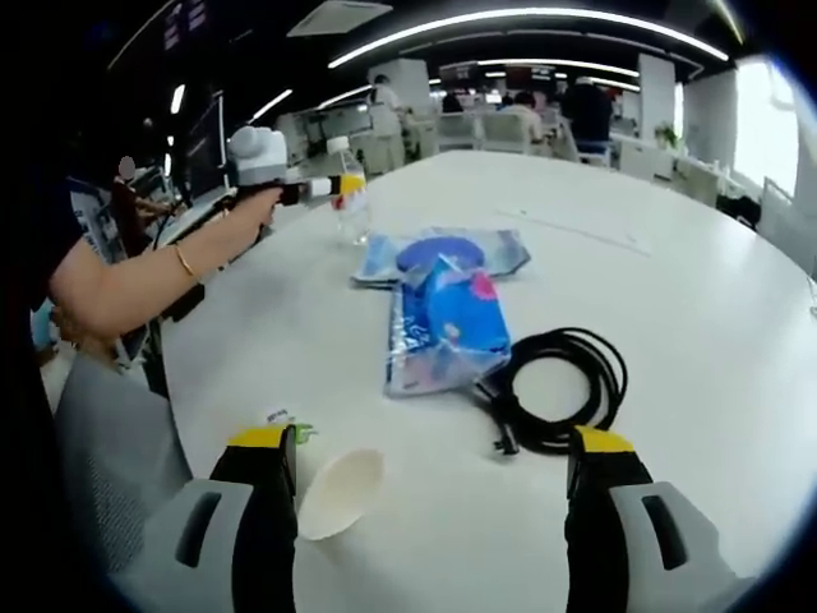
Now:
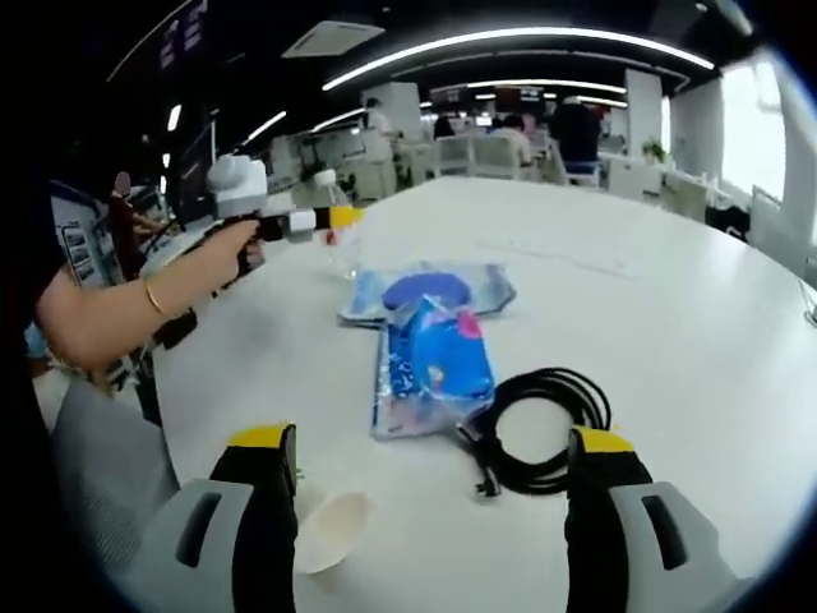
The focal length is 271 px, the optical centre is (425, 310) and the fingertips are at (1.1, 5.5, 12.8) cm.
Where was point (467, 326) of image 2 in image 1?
[482, 287]
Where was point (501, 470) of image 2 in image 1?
[518, 428]
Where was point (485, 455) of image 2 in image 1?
[502, 413]
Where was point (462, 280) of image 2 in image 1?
[476, 244]
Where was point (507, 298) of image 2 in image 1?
[521, 262]
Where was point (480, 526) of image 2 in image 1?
[496, 487]
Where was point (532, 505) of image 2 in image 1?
[552, 465]
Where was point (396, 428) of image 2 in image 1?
[411, 385]
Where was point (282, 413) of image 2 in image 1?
[292, 374]
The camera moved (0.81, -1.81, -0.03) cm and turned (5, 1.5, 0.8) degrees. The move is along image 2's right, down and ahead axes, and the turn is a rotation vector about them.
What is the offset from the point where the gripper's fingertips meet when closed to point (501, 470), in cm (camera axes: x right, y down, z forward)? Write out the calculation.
Match in image 1: (518, 428)
Lens distortion: too large to triangulate
Estimated depth ≈ 16.3 cm
Right of the camera ≈ 5.4 cm
Down from the camera ≈ 11.4 cm
From the fingertips = (right, down, depth) - fingertips = (5.4, 11.4, 16.3) - (1.1, 5.5, 12.8) = (4.3, 5.9, 3.5) cm
Would the fingertips close on that exact spot? no
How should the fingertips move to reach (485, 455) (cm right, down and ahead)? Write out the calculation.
Match in image 1: (502, 413)
Lens distortion: too large to triangulate
Estimated depth ≈ 17.4 cm
Right of the camera ≈ 4.4 cm
Down from the camera ≈ 10.6 cm
From the fingertips = (right, down, depth) - fingertips = (4.4, 10.6, 17.4) - (1.1, 5.5, 12.8) = (3.3, 5.1, 4.6) cm
Would the fingertips close on that exact spot? no
